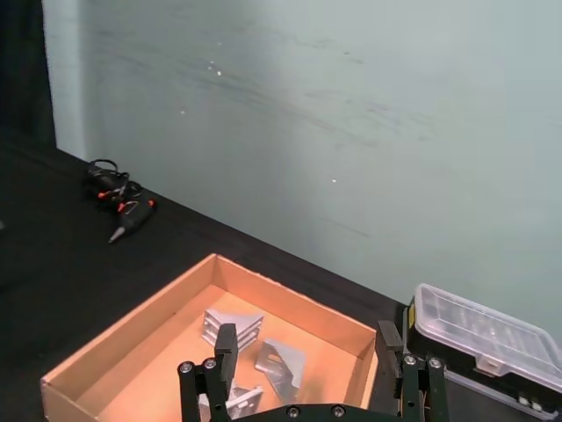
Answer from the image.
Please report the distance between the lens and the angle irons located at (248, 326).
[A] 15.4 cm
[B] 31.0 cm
[B] 31.0 cm
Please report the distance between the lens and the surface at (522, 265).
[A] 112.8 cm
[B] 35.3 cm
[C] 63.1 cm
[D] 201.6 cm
[C] 63.1 cm
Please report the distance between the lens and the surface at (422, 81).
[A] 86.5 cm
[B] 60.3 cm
[B] 60.3 cm
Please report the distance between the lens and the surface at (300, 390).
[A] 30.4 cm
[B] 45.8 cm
[A] 30.4 cm
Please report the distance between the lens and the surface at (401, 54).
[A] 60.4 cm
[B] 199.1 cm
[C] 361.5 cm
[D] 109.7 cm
[A] 60.4 cm
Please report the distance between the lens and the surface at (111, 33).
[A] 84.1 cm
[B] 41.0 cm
[A] 84.1 cm
